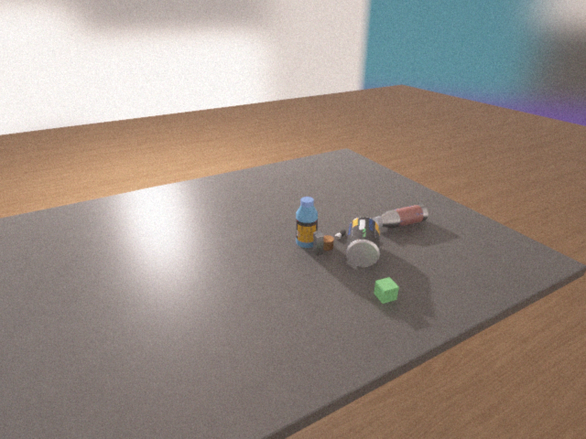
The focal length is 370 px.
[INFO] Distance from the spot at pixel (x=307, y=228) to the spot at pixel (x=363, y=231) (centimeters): 13.5
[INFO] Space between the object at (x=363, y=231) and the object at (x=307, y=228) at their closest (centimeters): 7.5
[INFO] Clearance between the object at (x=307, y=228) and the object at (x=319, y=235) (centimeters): 1.6
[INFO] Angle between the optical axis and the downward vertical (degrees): 60
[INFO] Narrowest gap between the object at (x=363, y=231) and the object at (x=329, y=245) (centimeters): 3.4
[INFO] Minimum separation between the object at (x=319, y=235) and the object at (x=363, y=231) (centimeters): 5.4
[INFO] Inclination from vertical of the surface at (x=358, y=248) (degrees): 1
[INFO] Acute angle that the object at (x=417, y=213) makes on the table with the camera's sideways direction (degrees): 21
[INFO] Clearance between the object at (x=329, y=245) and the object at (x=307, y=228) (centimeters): 1.3
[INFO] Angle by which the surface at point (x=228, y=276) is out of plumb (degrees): 90
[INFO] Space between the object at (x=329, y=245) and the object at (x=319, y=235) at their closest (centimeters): 0.7
